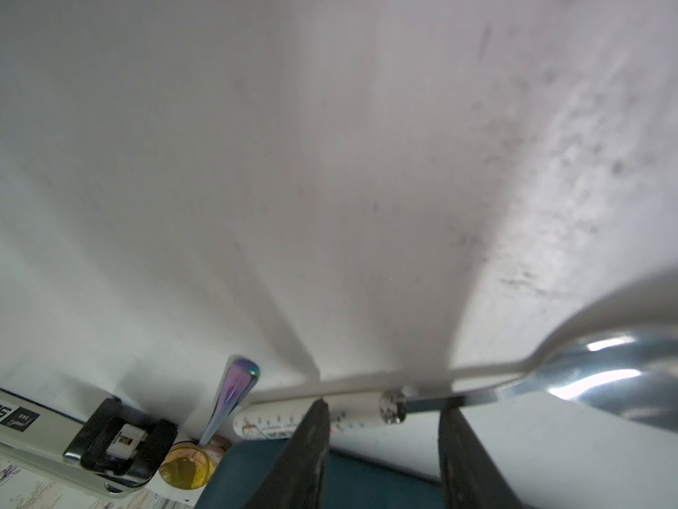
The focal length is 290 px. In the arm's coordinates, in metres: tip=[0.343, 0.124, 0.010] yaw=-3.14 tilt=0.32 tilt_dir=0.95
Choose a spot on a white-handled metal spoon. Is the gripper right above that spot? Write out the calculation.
White-handled metal spoon: at (654, 379)
Where the gripper would land: (375, 416)
Error right in the picture ≈ 0.059 m
Error up in the picture ≈ 0.044 m
Picture right, in the arm's axes = (cos(yaw), sin(yaw)) = (cos(-3.14), sin(-3.14)) = (-1.000, -0.002)
Picture up, in the arm's axes = (-sin(yaw), cos(yaw)) = (0.002, -1.000)
Move = error right · picture right + error up · picture up = 0.059 · (-1.000, -0.002) + 0.044 · (0.002, -1.000) = (-0.059, -0.044) m
Goal = tip + move = (0.343, 0.124) + (-0.059, -0.044) = (0.284, 0.080) m
Length of the move = √((-0.059)² + (-0.044)²) = 0.074 m
Lined up (within 0.02 m)? 0.074 ≥ 0.02, so no
